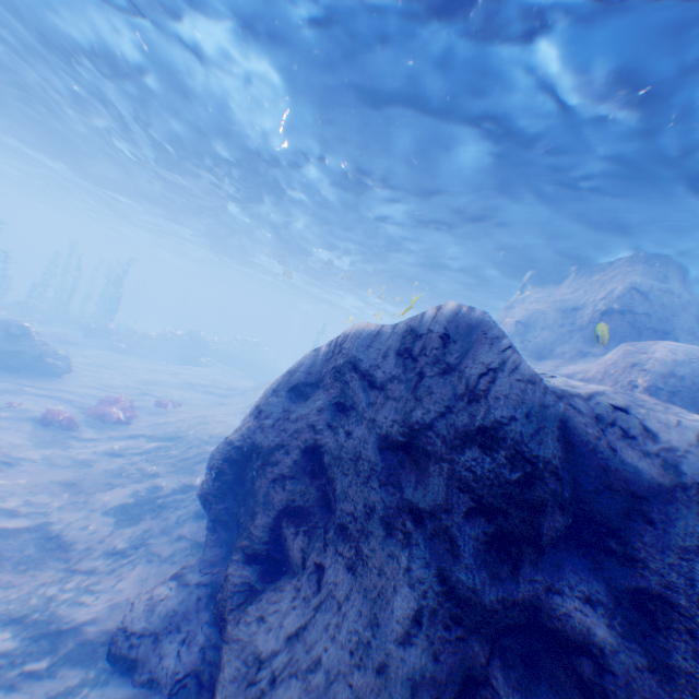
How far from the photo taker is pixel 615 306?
10930 millimetres

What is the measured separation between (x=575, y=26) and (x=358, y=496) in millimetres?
8732

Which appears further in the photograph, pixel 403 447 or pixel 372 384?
pixel 372 384

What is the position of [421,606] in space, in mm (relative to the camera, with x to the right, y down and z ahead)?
(718, 2583, 3510)

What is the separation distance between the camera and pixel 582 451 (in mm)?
3590

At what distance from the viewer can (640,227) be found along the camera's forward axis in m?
10.9

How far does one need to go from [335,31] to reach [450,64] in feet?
8.88

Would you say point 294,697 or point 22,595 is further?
point 22,595

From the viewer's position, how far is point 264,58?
9.41 meters

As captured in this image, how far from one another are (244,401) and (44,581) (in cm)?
1409

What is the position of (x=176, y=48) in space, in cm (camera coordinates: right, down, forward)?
(-505, -878, 1020)

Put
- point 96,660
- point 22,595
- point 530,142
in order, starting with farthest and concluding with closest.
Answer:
1. point 530,142
2. point 22,595
3. point 96,660

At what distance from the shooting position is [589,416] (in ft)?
12.4

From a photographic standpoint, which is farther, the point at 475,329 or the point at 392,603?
the point at 475,329

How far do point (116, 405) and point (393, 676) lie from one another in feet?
51.6

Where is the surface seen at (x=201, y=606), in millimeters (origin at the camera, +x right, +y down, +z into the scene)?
(-2428, 4220, 5734)

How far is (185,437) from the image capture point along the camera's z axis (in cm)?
1290

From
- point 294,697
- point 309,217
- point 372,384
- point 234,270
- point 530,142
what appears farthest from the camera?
point 234,270

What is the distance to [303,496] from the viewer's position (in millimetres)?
5078

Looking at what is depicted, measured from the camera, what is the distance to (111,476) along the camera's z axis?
32.8 feet

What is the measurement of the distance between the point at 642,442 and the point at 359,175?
1280 cm

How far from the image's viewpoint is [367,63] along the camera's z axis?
27.8 feet

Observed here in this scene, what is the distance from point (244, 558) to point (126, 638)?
231 cm
